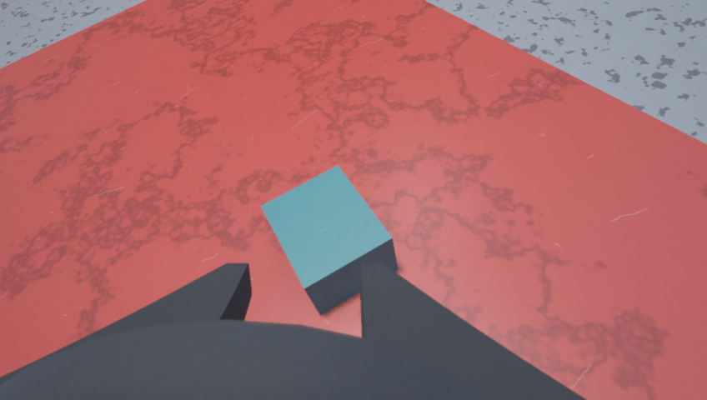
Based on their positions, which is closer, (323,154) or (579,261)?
(579,261)

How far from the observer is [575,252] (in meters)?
0.147

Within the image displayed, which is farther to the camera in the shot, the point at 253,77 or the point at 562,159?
the point at 253,77

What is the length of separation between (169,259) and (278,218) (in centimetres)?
5.7

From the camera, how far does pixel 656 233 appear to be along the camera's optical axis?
0.146m

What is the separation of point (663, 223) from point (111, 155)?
0.245 m

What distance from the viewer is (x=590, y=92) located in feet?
0.622

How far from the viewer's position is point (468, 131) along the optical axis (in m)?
0.188

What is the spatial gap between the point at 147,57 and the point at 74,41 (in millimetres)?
76

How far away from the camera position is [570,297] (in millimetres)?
138

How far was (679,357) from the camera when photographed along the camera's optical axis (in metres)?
0.123

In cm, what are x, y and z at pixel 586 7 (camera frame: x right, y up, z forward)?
(12.4, 10.3, 22.8)

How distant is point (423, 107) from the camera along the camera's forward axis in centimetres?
20.2

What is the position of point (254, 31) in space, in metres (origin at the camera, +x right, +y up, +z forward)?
(-0.062, 0.106, 0.269)

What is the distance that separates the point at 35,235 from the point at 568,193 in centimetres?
22.9

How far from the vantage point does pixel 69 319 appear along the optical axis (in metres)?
0.165
